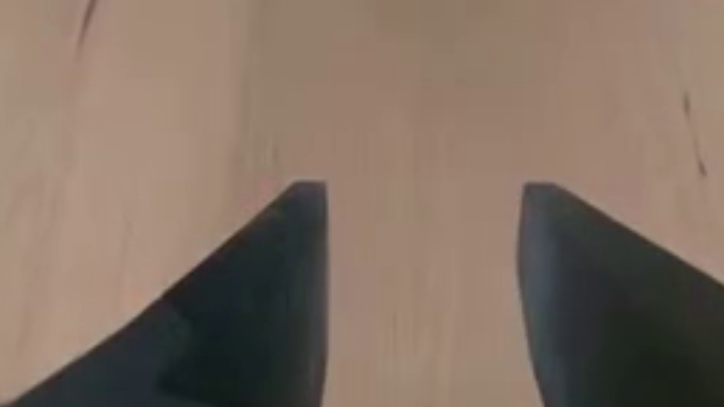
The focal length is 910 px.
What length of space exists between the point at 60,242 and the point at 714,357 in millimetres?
202

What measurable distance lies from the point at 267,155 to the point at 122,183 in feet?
0.135

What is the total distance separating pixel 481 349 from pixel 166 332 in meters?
0.146

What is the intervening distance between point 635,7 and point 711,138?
42 mm

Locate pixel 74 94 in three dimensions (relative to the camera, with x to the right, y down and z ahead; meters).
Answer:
(-0.084, -0.032, 0.260)

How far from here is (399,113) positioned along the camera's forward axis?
23.7cm

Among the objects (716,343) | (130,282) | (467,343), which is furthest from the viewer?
(130,282)

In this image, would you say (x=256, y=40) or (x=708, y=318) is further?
(x=256, y=40)

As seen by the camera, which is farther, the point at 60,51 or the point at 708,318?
the point at 60,51

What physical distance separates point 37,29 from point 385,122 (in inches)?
4.60

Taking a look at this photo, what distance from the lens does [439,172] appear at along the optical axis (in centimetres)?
22.8

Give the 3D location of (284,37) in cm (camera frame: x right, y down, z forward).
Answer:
(-2.2, -4.7, 25.4)

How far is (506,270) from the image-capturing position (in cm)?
21.5

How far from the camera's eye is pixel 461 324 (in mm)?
212

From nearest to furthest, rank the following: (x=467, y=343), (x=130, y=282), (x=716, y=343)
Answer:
(x=716, y=343)
(x=467, y=343)
(x=130, y=282)

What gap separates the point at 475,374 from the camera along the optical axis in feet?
0.680

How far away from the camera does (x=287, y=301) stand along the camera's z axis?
82mm

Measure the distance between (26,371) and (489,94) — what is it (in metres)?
0.135

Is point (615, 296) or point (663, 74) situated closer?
point (615, 296)

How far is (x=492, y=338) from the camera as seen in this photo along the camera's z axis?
21.0 centimetres

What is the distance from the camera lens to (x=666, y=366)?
72 millimetres

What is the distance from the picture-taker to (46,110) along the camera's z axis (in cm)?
26.0

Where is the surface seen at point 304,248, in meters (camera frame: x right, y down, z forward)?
(-0.006, 0.004, 0.090)
